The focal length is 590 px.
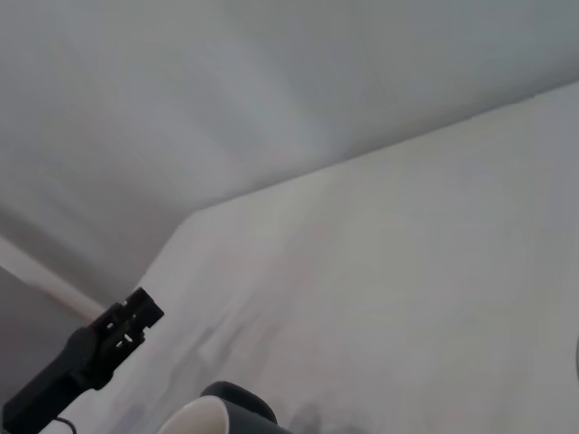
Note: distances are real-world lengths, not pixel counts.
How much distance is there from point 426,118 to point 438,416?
29.1 cm

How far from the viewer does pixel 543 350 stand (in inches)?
11.78

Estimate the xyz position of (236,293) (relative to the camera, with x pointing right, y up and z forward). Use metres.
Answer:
(-0.053, -0.077, 0.590)

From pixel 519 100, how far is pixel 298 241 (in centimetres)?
23.1

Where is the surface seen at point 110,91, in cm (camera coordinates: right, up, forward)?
(-20.8, 14.6, 68.7)

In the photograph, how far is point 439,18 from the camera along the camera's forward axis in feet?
1.460

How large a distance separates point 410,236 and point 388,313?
0.226 ft

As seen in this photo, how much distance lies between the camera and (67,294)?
1.293 m

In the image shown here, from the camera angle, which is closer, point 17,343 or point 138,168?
point 138,168

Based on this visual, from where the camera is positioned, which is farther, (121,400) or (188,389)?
(121,400)

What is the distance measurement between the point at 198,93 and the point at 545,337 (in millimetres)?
442

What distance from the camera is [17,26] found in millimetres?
656

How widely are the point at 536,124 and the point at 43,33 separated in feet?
1.696

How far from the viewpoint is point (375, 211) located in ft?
1.647

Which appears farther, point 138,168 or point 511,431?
point 138,168

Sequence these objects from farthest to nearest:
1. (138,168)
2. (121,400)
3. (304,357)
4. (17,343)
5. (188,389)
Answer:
(17,343) > (138,168) > (121,400) > (188,389) > (304,357)

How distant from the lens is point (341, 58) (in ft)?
1.690

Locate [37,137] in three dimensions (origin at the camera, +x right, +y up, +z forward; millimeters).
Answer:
(-357, 113, 842)

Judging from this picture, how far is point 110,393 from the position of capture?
65.0 cm

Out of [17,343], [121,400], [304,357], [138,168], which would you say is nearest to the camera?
[304,357]

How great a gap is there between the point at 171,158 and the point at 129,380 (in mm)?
275

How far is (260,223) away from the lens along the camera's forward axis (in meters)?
0.667

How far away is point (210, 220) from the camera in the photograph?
2.623 feet
